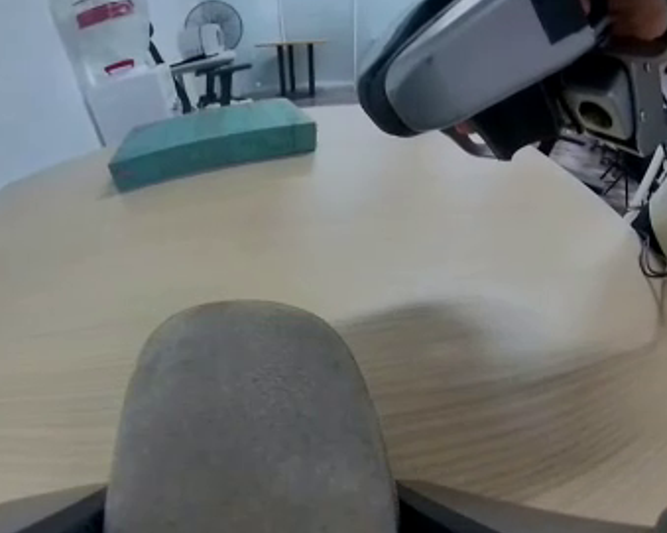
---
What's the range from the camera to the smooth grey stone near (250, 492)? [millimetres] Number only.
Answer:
48
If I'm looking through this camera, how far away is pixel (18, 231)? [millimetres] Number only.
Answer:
266
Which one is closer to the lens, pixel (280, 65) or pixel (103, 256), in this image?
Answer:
pixel (103, 256)
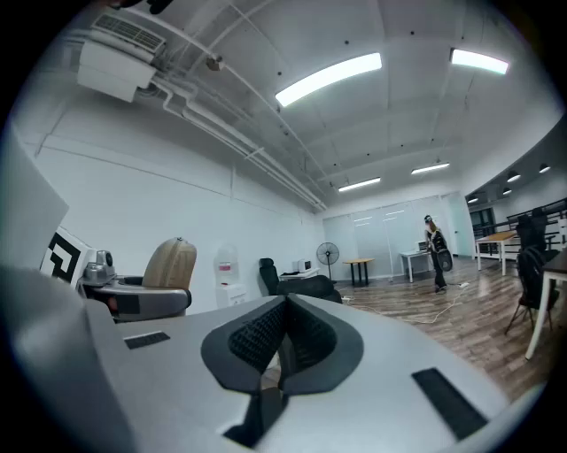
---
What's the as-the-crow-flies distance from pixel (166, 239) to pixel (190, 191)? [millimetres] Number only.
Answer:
682
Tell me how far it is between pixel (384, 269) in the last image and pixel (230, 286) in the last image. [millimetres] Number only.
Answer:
4429
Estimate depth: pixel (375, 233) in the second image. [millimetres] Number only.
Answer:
4033
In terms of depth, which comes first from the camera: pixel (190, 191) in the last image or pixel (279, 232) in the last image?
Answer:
pixel (190, 191) in the last image
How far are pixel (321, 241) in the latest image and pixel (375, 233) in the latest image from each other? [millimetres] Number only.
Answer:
1896
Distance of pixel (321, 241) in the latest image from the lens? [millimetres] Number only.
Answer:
4894
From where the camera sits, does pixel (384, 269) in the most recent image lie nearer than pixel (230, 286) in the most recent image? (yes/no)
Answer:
no
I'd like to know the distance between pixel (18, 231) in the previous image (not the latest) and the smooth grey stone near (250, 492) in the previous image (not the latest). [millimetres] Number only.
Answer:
455
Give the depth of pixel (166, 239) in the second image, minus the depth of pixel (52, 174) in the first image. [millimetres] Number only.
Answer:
808
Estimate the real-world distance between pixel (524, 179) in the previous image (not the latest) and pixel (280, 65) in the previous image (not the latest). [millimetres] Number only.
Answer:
4804
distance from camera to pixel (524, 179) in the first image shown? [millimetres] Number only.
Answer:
387
